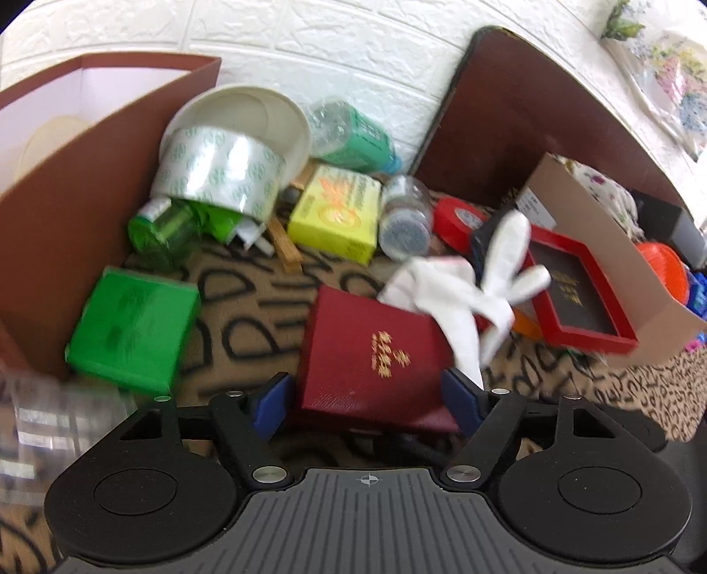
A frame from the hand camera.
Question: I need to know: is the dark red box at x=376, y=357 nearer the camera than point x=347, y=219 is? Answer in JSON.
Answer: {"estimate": true}

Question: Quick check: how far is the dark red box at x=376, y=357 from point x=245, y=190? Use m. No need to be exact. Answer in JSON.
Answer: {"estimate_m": 0.12}

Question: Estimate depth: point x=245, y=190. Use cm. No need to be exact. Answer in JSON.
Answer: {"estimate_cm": 18}

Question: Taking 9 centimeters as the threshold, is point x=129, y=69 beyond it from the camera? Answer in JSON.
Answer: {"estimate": true}

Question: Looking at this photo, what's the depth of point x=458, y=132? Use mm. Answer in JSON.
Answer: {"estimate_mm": 380}

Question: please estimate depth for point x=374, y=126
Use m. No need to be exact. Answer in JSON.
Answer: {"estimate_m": 0.31}

